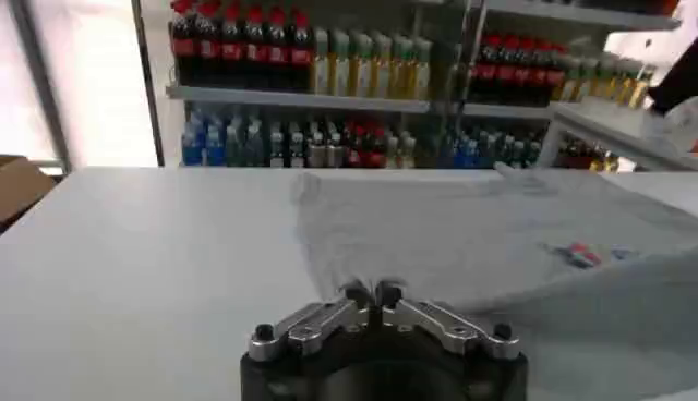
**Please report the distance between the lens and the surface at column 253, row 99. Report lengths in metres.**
1.172

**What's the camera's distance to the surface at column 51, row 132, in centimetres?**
164.2

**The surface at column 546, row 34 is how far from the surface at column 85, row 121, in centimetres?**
216.4

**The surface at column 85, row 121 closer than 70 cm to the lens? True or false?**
false

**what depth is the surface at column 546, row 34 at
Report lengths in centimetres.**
160.8

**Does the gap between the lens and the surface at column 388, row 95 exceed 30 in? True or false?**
true

